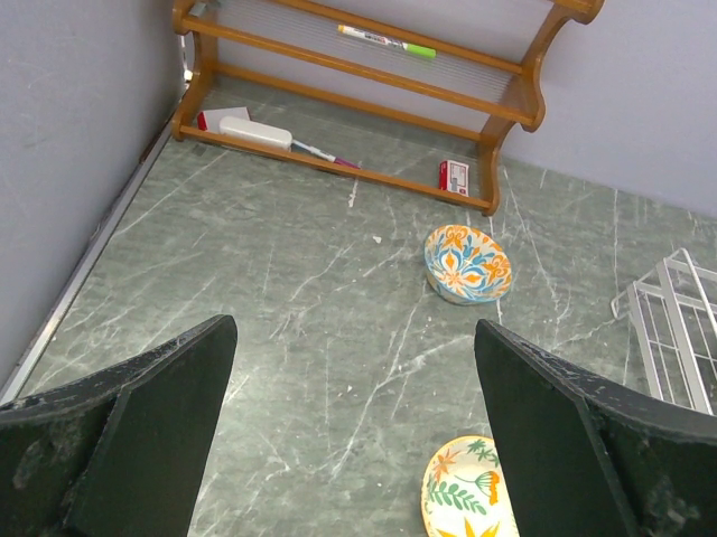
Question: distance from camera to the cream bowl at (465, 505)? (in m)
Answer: approximately 0.435 m

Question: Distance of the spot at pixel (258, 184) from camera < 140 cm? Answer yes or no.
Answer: yes

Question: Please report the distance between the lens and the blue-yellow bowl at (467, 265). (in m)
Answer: approximately 0.610 m

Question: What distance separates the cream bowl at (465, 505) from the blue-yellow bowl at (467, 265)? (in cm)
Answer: approximately 30.2 cm

